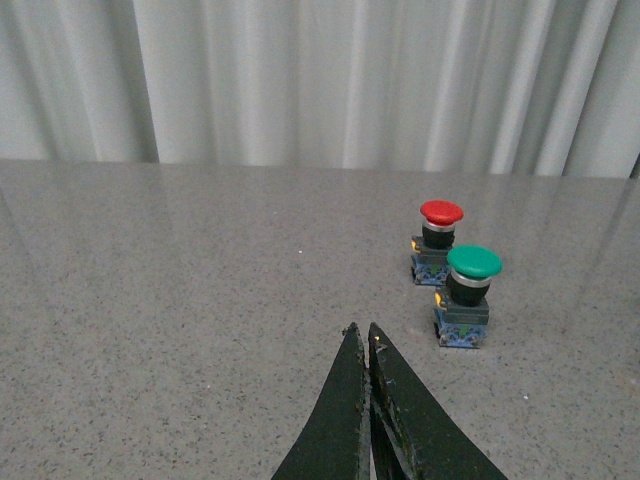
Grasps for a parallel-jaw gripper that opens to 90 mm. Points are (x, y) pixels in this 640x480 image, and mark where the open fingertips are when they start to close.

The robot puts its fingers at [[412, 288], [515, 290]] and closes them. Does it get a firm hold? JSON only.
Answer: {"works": true}

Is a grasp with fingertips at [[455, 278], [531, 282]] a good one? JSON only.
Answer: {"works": false, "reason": "finger_hits_object"}

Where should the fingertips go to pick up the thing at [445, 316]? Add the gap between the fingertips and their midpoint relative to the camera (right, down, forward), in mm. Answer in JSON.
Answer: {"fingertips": [[426, 282], [509, 303]], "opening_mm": 58, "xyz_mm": [106, 33, 286]}

